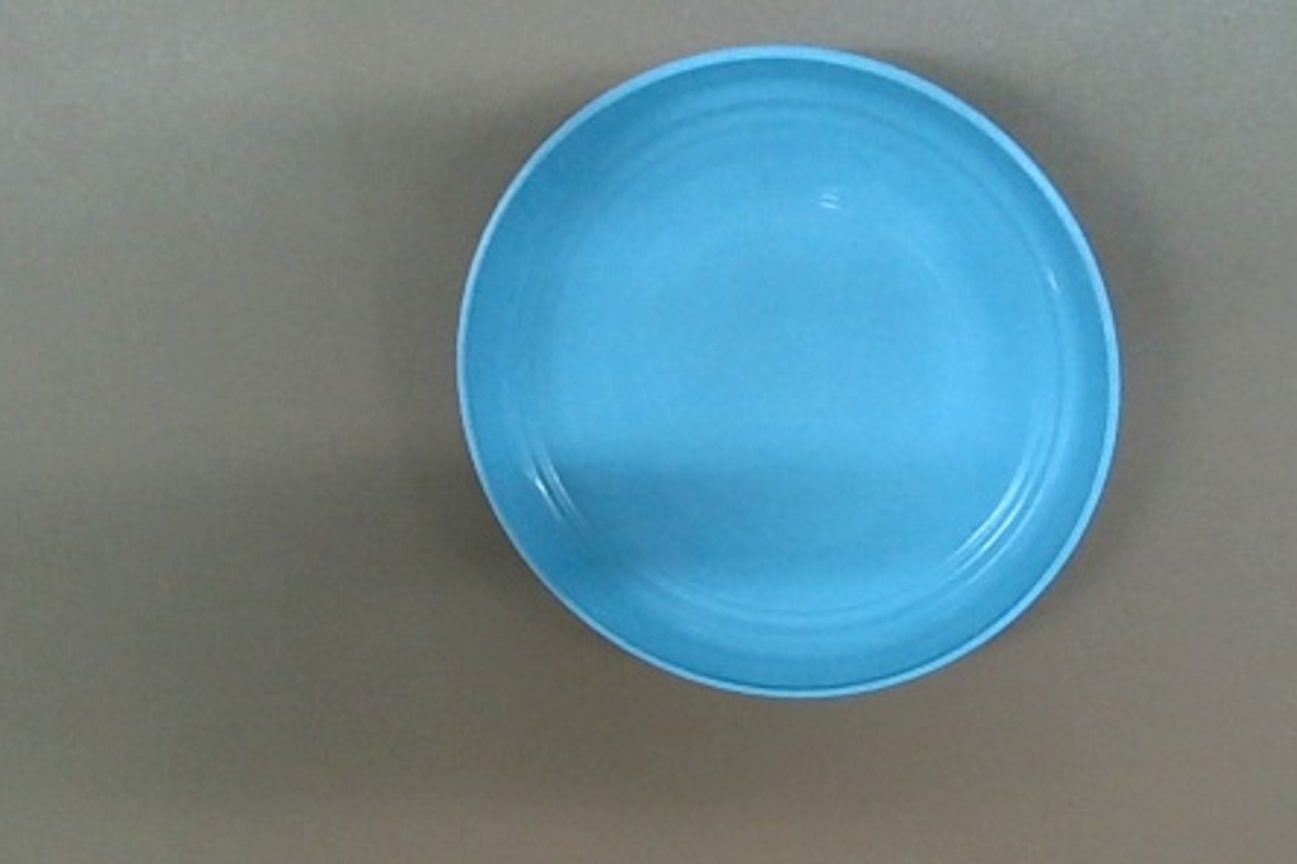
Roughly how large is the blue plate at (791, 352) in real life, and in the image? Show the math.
True size: about 19.4 cm
Edge pixels: (461, 370), (1116, 370)
Apparent size = 1116 - 461 = 655 px
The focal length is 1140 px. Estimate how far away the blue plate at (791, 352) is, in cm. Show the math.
Distance = focal length * true size / apparent size = 1140 * 19.4 / 655 = 33.8 cm
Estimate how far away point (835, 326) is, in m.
0.345
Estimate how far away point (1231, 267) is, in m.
0.327
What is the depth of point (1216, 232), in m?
0.323
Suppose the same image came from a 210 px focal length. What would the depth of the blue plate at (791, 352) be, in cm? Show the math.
Distance = focal length * true size / apparent size = 210 * 19.4 / 655 = 6.2 cm
